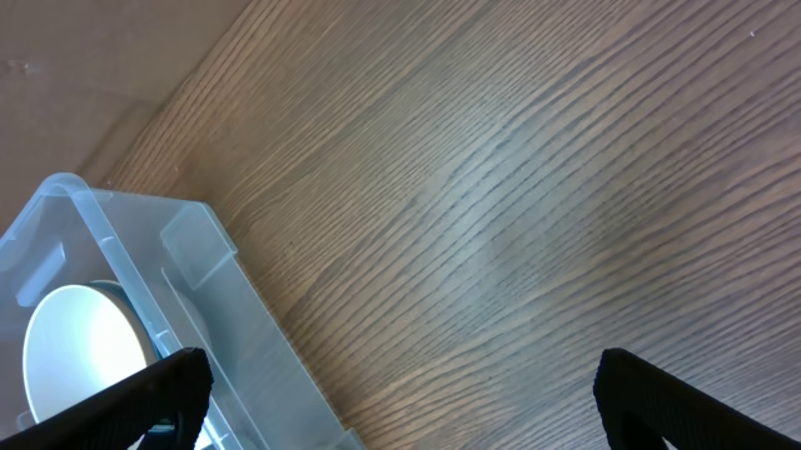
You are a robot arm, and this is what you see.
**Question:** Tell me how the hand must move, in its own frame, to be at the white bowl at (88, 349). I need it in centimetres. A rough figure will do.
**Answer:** left: 30 / down: 20 / forward: 23

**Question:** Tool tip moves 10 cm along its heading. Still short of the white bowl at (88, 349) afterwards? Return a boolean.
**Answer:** True

